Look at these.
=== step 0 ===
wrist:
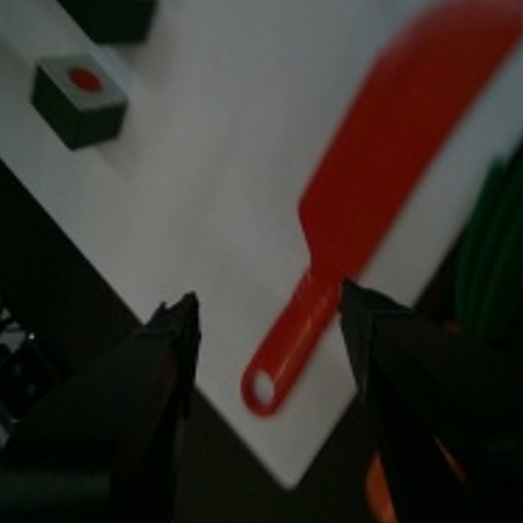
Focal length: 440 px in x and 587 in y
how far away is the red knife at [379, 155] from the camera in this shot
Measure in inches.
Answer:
I'd estimate 8.1 in.
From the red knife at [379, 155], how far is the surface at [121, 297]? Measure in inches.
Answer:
Close to 7.6 in.
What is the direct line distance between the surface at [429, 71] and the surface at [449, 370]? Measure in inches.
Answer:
About 5.2 in.
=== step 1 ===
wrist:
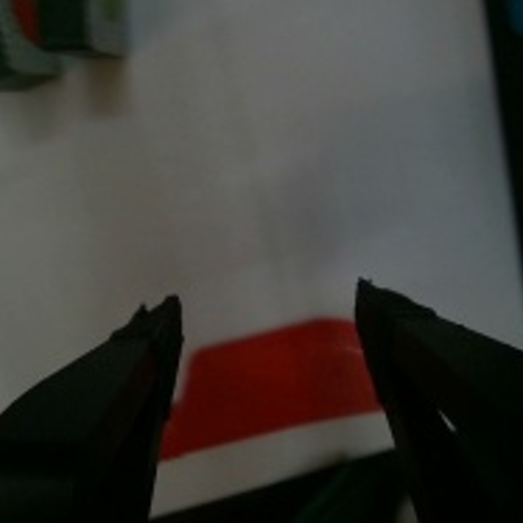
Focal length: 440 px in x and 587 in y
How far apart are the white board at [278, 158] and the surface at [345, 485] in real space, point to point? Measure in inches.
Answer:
4.8 in or so.
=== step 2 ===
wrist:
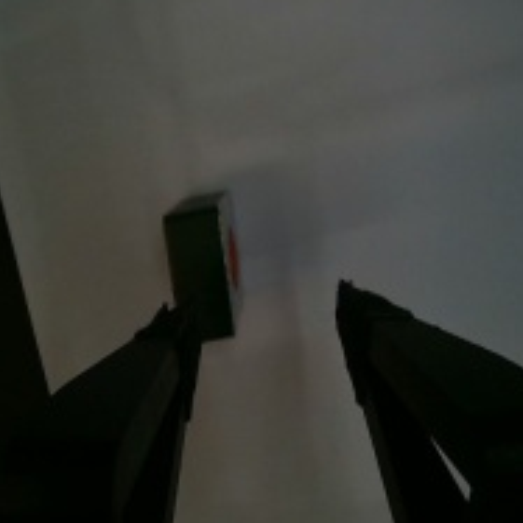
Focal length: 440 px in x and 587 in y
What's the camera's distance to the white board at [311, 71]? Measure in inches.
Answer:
About 7.1 in from the camera.
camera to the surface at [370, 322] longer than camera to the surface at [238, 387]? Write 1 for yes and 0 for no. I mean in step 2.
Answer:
0
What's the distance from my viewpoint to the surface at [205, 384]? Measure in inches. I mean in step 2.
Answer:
Roughly 7.9 in.
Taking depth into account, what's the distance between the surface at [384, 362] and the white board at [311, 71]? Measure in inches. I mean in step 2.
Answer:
roughly 4.1 in
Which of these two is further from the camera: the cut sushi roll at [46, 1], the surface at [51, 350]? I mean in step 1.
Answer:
I think the surface at [51, 350].
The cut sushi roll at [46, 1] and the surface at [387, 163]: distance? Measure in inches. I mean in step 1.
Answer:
It comes to 5.5 in.
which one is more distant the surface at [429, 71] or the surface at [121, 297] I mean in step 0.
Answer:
The surface at [121, 297] sits farther back.
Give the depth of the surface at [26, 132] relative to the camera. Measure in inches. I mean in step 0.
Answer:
Around 13.3 in.
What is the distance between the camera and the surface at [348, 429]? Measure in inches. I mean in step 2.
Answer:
The surface at [348, 429] sits about 7.9 in away.
